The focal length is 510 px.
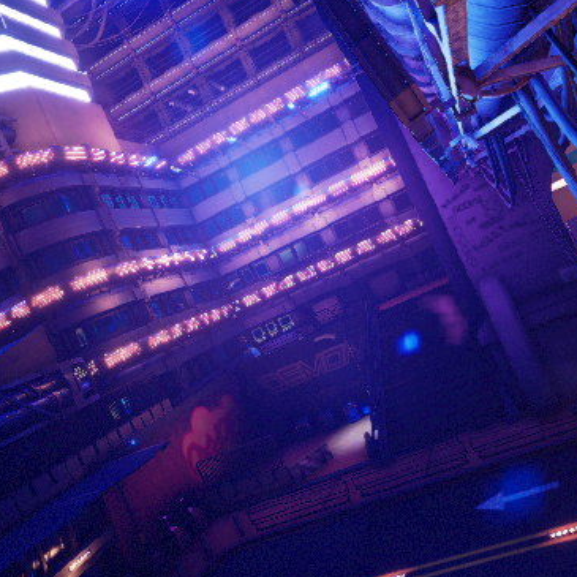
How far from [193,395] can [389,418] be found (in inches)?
498

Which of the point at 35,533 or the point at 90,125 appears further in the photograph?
the point at 90,125

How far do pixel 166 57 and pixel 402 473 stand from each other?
43854 mm

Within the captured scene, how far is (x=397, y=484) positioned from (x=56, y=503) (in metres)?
13.2

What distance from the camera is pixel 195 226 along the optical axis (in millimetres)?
41789

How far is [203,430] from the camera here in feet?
106

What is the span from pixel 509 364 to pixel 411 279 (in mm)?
14702

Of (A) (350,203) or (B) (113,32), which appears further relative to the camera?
(B) (113,32)

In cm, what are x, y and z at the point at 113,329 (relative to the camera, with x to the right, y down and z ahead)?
(-1012, 229, 3154)

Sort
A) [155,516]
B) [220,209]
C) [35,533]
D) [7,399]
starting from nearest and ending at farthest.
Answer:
[35,533]
[7,399]
[155,516]
[220,209]

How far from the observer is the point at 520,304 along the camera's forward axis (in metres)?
21.7

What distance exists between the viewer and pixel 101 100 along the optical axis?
52089 millimetres

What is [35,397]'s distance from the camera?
23.2m

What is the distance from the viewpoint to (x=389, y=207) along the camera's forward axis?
119 feet

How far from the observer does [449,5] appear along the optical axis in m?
3.63

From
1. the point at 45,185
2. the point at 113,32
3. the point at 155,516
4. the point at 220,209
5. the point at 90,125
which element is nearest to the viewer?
the point at 155,516

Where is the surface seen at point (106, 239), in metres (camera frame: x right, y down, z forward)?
(-10.93, -3.14, 32.49)

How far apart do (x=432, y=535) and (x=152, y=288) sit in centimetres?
2290

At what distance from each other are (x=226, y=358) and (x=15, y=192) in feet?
57.7

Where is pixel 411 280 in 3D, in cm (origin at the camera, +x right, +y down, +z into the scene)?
(913, -64, 3617)

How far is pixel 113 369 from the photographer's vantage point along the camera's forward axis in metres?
31.0

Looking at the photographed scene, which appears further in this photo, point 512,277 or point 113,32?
point 113,32

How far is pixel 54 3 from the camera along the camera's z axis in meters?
45.4
